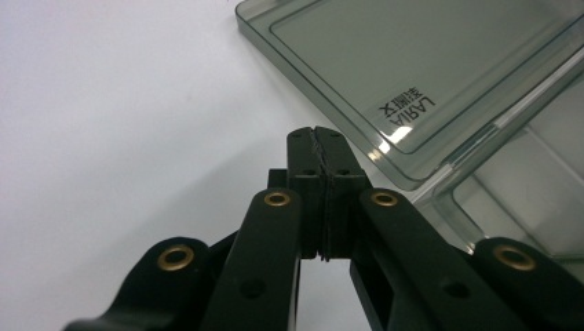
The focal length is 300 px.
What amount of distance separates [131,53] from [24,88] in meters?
0.054

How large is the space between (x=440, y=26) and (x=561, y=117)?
3.34 inches

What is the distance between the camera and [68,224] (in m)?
0.131

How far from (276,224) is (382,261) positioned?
2.5cm

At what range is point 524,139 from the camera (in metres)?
0.123

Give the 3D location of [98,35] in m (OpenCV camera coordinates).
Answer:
(-0.108, -0.073, 0.165)

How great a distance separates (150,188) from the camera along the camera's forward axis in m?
0.140

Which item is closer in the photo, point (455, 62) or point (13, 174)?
point (13, 174)

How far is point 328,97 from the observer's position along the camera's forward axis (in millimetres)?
161

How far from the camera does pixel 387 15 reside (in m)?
0.186

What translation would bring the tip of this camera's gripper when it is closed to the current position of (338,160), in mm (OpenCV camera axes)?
(5, -3, -18)

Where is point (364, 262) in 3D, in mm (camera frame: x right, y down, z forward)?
(19, 26, 79)

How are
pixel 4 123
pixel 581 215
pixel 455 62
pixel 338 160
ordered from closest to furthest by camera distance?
pixel 338 160
pixel 581 215
pixel 4 123
pixel 455 62

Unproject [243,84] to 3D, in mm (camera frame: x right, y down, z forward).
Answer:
(-27, -44, 163)

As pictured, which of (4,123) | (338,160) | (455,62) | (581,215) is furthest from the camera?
(455,62)

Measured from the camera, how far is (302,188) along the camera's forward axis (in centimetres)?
8.6

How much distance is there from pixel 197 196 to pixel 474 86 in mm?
165

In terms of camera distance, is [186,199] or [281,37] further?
[281,37]

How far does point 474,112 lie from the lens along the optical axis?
165 millimetres

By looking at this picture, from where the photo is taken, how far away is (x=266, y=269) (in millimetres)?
56

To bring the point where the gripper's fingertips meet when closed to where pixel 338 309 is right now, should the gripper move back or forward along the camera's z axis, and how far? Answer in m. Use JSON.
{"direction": "forward", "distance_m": 0.020}

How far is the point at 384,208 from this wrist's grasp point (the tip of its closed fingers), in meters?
0.040

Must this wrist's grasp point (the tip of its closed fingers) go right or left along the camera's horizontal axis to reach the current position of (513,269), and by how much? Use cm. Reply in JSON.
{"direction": "right", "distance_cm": 3.3}

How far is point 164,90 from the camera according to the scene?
158mm

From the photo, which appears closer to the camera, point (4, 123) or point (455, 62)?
point (4, 123)

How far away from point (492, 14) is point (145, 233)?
246 millimetres

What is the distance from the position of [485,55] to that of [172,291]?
21.0 centimetres
